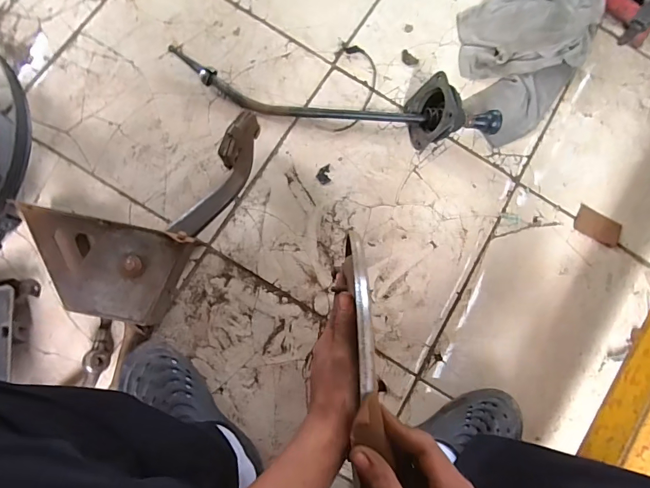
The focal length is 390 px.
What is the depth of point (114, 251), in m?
0.549
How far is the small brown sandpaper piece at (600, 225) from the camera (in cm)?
72.6
